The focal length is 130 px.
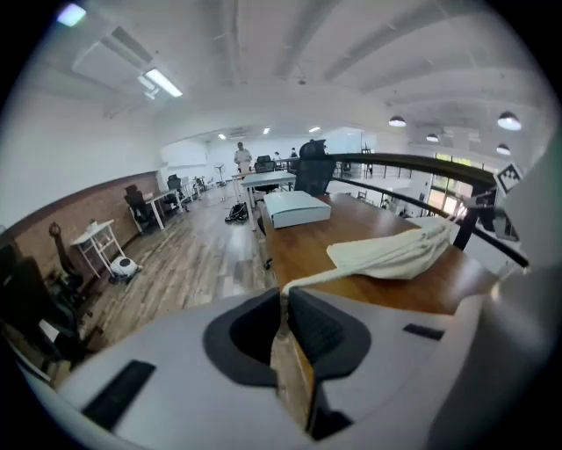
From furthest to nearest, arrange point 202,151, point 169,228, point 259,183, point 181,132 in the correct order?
point 202,151
point 181,132
point 169,228
point 259,183

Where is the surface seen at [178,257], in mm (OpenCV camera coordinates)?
(-1406, 470, 1512)

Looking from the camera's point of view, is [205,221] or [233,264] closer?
[233,264]

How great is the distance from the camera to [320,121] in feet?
11.560

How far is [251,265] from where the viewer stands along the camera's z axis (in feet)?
4.458

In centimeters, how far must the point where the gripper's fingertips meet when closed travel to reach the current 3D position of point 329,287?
18.7

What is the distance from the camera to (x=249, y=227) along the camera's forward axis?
218.6 cm

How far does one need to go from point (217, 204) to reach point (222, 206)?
429 mm

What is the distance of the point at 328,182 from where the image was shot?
3.314 feet

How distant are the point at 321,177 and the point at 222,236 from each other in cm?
166.6

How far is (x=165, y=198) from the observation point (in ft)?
10.383

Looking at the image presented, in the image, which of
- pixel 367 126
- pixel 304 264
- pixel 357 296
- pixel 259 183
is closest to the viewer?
pixel 357 296

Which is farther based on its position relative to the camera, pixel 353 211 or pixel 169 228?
pixel 169 228

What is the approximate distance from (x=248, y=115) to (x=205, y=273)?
3.987 meters

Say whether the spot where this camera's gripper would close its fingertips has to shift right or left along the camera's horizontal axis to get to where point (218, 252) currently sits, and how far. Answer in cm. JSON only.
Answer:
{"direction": "left", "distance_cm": 83.0}

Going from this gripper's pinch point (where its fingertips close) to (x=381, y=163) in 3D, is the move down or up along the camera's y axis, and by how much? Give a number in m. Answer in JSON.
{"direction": "up", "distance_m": 0.420}

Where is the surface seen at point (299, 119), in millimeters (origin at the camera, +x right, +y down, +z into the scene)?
(550, -3146, 3346)

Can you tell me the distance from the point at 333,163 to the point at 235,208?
2171mm

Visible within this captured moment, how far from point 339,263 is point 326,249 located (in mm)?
68

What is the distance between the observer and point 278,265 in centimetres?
33.0

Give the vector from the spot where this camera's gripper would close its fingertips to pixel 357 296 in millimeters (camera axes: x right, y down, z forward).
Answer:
(143, 91, 111)

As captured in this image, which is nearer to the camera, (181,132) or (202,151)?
(181,132)

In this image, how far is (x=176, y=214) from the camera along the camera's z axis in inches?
126.60

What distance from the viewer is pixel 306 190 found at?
121.7 cm

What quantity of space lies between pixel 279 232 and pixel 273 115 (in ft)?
13.572

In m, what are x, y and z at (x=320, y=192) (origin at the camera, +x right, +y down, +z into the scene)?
(0.321, -0.264, 1.061)

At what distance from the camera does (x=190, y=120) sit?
8.854 ft
